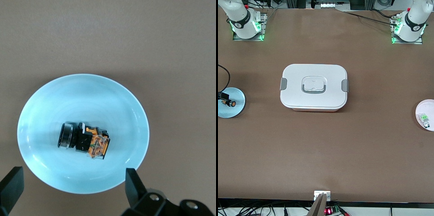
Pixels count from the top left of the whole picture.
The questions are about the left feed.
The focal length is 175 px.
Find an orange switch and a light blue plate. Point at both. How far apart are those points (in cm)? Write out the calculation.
Orange switch: pixel (85, 140), depth ~ 23.3 cm
Light blue plate: pixel (46, 117), depth ~ 25.2 cm
Difference in the image plane ~ 6.5 cm
Depth difference = 25.2 - 23.3 = 1.9 cm
Distance = sqrt(difference in the image plane**2 + depth difference**2) = sqrt(6.5**2 + 1.9**2) = 6.8 cm
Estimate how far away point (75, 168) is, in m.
0.279
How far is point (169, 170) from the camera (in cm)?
28.5
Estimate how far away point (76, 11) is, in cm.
21.7
